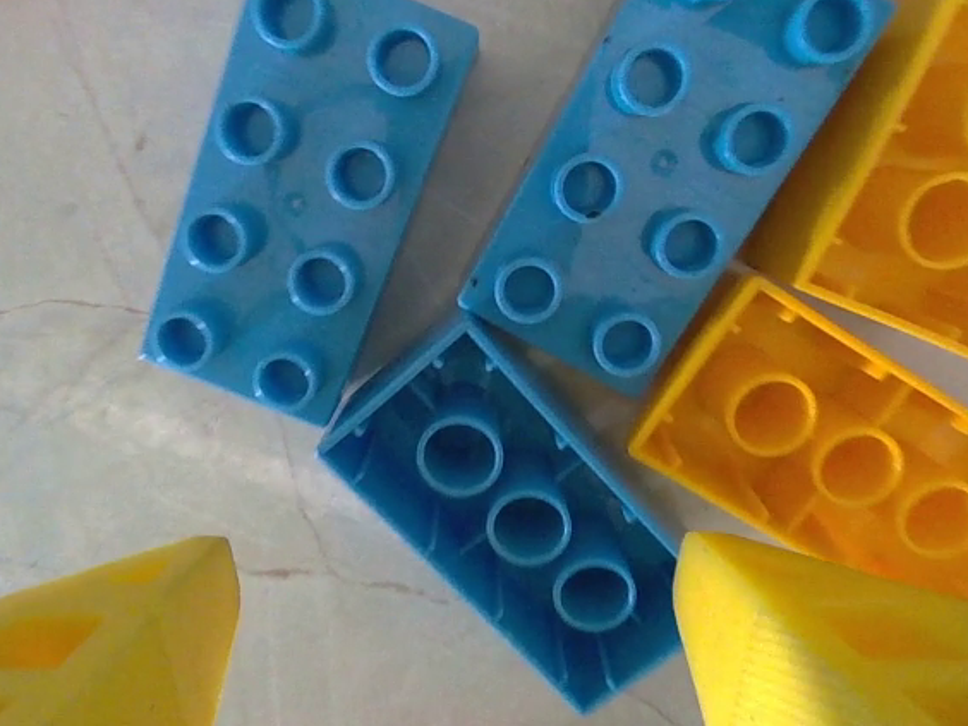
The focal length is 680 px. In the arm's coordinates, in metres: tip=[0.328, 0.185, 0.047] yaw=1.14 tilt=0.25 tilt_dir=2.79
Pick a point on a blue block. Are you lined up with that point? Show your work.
Blue block: at (345, 72)
Spot straight below the gripper: (455, 511)
Error right in the picture ~ -0.014 m
Error up in the picture ~ 0.066 m
Picture right, in the arm's axes = (cos(yaw), sin(yaw)) = (cos(1.14), sin(1.14)) = (0.418, 0.909)
Picture up, in the arm's axes = (-sin(yaw), cos(yaw)) = (-0.909, 0.418)
Move = error right * picture right + error up * picture up = -0.014 * (0.418, 0.909) + 0.066 * (-0.909, 0.418) = (-0.066, 0.015) m
Goal = tip + move = (0.328, 0.185) + (-0.066, 0.015) = (0.262, 0.200) m
Length of the move = sqrt((-0.066)**2 + 0.015**2) = 0.068 m
Lined up (within 0.02 m)? 0.068 >= 0.02, so no
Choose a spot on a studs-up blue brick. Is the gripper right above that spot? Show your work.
Studs-up blue brick: at (738, 35)
Spot straight below the gripper: (455, 511)
Error right in the picture ~ 0.037 m
Error up in the picture ~ 0.070 m
Picture right, in the arm's axes = (cos(yaw), sin(yaw)) = (cos(1.14), sin(1.14)) = (0.418, 0.909)
Picture up, in the arm's axes = (-sin(yaw), cos(yaw)) = (-0.909, 0.418)
Move = error right * picture right + error up * picture up = 0.037 * (0.418, 0.909) + 0.070 * (-0.909, 0.418) = (-0.048, 0.063) m
Goal = tip + move = (0.328, 0.185) + (-0.048, 0.063) = (0.280, 0.248) m
Length of the move = sqrt((-0.048)**2 + 0.063**2) = 0.079 m
Lined up (within 0.02 m)? 0.079 >= 0.02, so no
